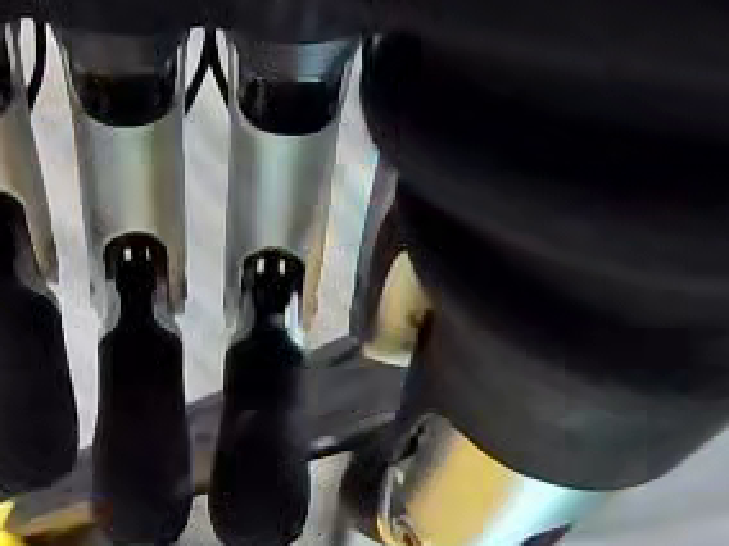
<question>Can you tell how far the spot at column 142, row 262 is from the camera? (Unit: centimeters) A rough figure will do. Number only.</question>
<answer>13</answer>
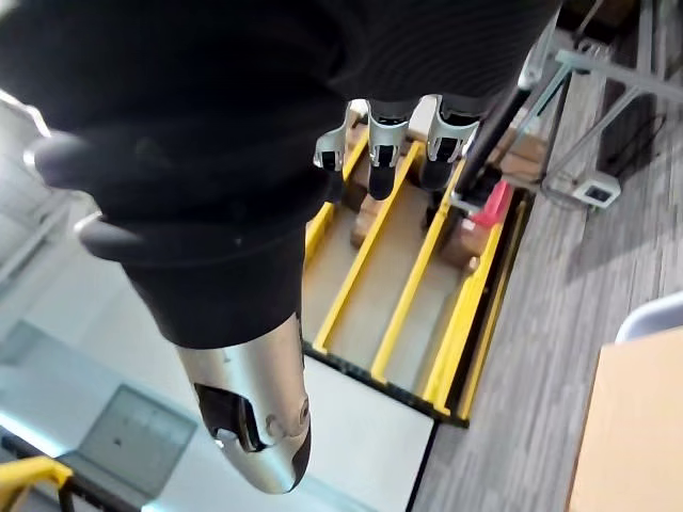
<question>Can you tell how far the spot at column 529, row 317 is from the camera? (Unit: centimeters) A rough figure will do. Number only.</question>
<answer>162</answer>
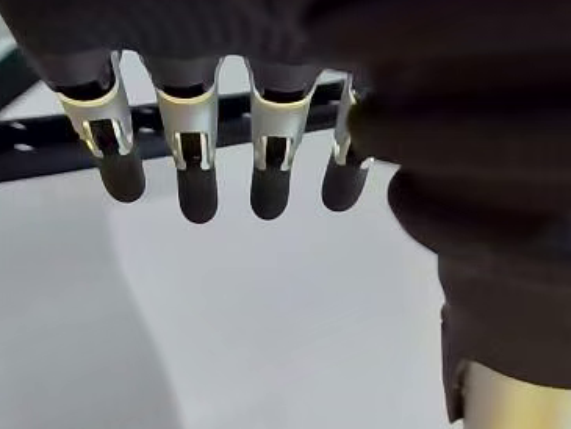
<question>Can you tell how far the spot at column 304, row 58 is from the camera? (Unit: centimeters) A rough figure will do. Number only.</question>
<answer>8</answer>
